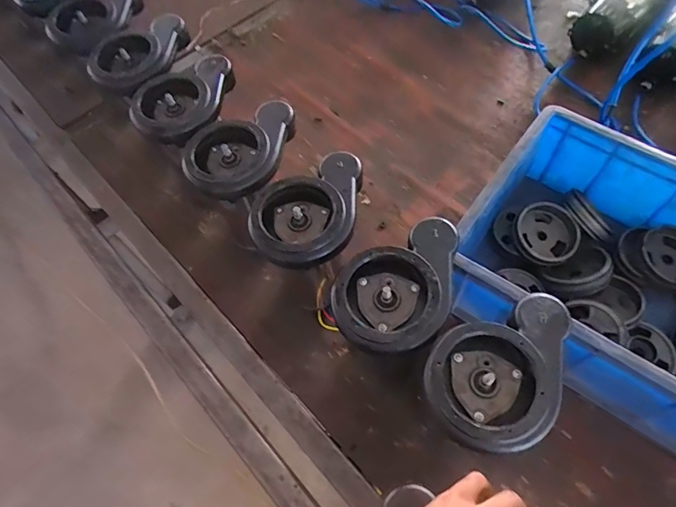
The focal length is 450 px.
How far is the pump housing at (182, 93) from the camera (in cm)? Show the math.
Edge pixels: (139, 130), (231, 64)
Real size ≈ 16.9 cm
Size in the image = √((231 − 139)² + (130 − 64)²) = 113 px
Depth = focal length × real size / size in the image = 450 × 16.9 / 113 = 67.3 cm
